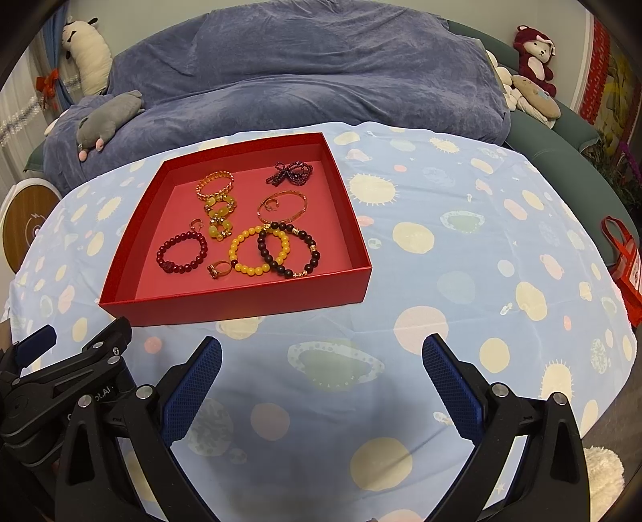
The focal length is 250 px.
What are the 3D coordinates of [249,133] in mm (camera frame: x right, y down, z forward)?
(-143, -269, 423)

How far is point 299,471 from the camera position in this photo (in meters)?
0.13

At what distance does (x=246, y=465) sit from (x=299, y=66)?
4.320 ft

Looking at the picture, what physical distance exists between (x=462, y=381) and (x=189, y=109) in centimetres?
112.0

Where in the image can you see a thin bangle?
(283,207)

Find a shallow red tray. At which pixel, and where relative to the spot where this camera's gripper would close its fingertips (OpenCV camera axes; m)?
(237, 299), offset (-0.064, -0.015, 0.047)

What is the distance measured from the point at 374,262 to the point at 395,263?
2.1 cm

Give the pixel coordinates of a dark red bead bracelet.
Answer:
(181,253)

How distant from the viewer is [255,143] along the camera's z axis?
30.5 centimetres

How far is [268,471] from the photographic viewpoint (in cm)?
13.3

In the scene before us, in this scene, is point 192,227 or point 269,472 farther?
point 192,227

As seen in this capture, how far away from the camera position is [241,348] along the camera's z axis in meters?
0.19

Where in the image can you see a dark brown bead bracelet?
(289, 251)

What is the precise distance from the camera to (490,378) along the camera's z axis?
164mm

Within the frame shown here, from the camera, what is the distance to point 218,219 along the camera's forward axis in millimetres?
265

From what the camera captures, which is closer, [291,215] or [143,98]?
[291,215]

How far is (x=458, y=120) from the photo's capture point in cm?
76.6

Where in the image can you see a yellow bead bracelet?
[257,248]

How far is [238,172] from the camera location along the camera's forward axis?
0.33 meters

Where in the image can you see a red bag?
(623, 261)

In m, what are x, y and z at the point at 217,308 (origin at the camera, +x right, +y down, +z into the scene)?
(-0.083, 0.030, 0.183)

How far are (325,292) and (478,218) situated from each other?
0.780ft

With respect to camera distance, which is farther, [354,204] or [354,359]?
[354,204]
